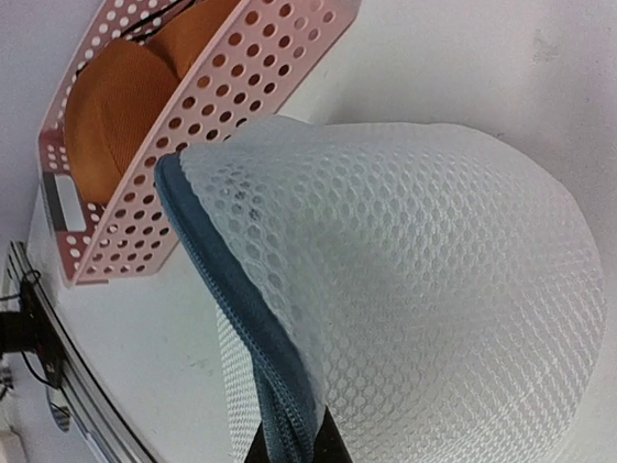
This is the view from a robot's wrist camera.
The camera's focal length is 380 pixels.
(1) Pixel (544, 117) — depth? In cm, please. No need to be exact. Tell me briefly.
Solution: About 16 centimeters.
(2) Hey, which is nearer the camera, pixel (392, 265) or pixel (335, 98)? Tell me briefly.
Solution: The closer one is pixel (392, 265).
(3) What is the direct line distance between pixel (374, 235) and pixel (566, 257)? In cm, please. No need to be exact. Tell me briefly.
Solution: That's roughly 8 centimeters.
